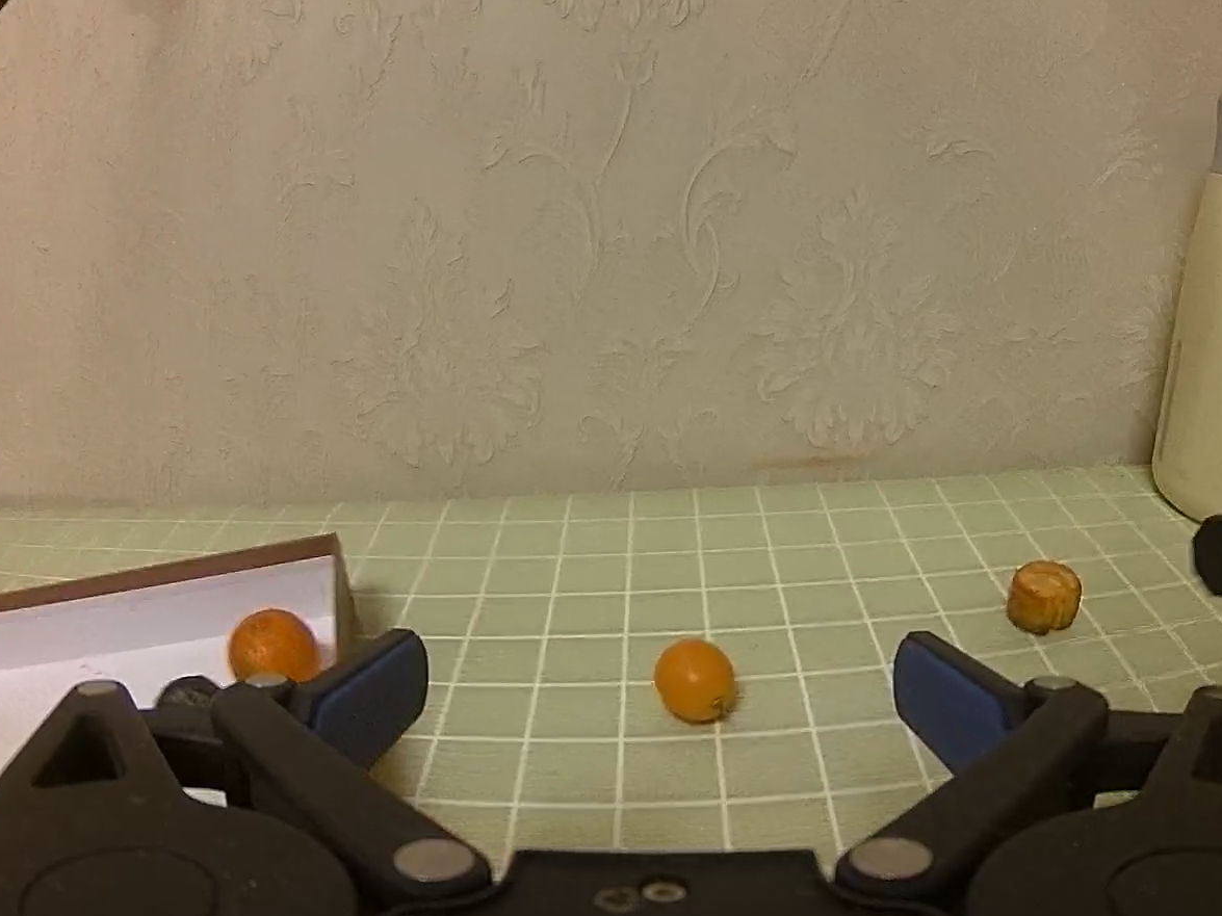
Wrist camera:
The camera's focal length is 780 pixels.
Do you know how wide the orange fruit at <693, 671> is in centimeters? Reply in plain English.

That'd be about 3.1 centimeters.

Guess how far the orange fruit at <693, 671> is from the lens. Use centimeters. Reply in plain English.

Roughly 29.1 centimeters.

